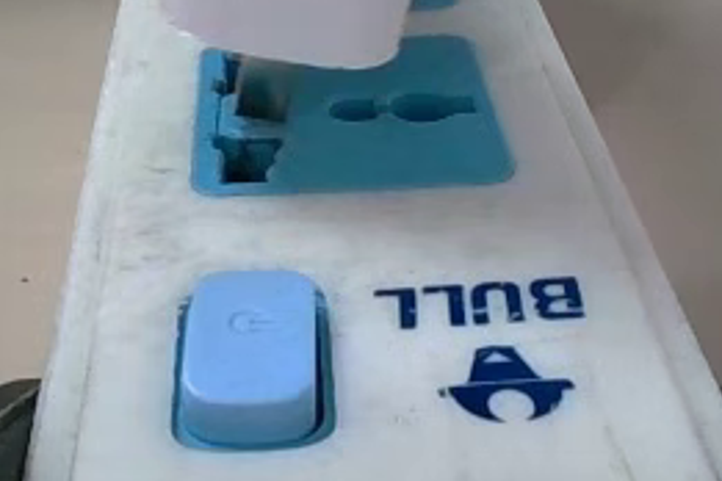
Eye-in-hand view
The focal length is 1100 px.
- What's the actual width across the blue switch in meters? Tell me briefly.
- The width of the blue switch is 0.011 m.
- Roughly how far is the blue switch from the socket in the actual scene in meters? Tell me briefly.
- From the blue switch to the socket it is 0.043 m.
